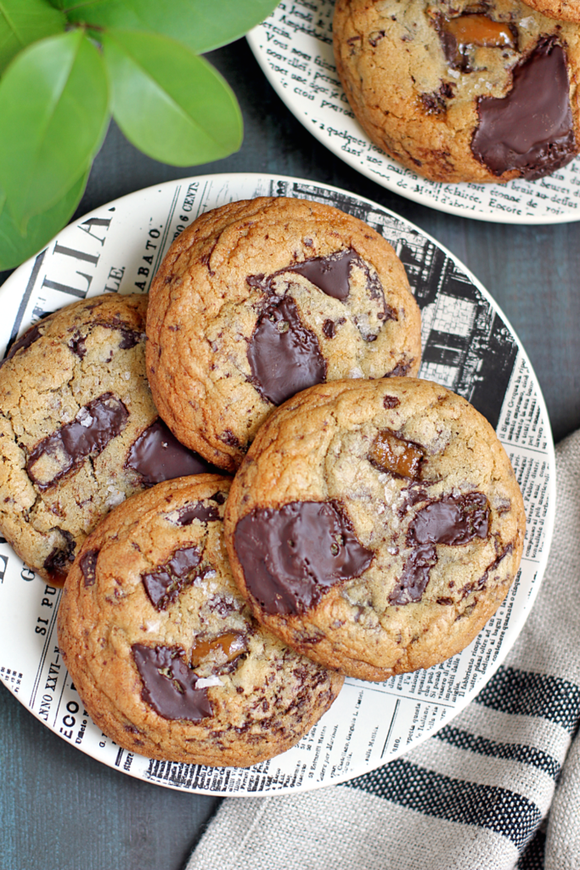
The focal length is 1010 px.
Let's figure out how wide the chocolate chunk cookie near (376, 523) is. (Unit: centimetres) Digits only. 9.4
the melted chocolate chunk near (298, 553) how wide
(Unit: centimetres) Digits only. 3.2
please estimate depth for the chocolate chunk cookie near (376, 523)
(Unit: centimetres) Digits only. 32.3
